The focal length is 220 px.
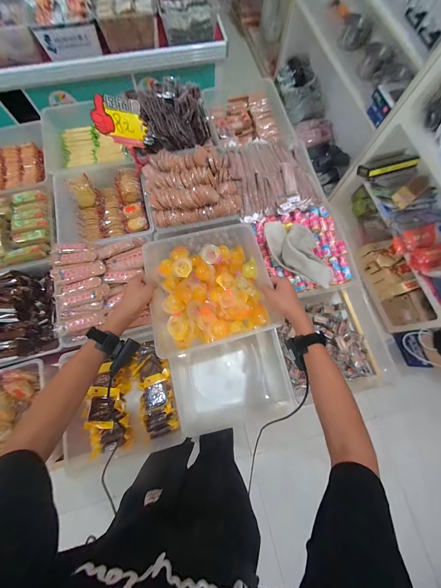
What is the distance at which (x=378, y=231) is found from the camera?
1296mm

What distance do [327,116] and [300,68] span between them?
0.346m

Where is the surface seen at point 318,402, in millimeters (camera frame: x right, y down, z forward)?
(157, 175, 359)

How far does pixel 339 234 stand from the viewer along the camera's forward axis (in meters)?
1.494

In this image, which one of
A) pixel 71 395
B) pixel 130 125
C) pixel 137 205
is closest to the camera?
pixel 71 395

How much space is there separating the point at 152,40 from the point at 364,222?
143.7 centimetres

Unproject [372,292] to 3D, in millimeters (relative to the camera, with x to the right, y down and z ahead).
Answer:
(898, -9, 1321)

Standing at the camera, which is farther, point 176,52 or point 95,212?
point 176,52

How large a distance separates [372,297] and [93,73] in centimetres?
181.2

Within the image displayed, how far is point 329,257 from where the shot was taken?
689 millimetres

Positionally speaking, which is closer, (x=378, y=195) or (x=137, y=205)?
(x=137, y=205)

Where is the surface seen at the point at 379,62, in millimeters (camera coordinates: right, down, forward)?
(732, -1067, 1028)

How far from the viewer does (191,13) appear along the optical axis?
3.280 feet

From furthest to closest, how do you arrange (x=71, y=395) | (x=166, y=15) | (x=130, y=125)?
(x=166, y=15) → (x=130, y=125) → (x=71, y=395)

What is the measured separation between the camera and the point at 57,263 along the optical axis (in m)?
0.649

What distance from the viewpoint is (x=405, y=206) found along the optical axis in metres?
1.063

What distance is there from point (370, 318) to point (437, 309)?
15.28 inches

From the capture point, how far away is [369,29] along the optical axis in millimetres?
1069

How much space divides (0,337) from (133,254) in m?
0.432

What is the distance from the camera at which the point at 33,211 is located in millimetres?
742

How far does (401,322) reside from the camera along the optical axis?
3.853ft

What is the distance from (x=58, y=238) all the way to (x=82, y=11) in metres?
0.993

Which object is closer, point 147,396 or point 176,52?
point 147,396
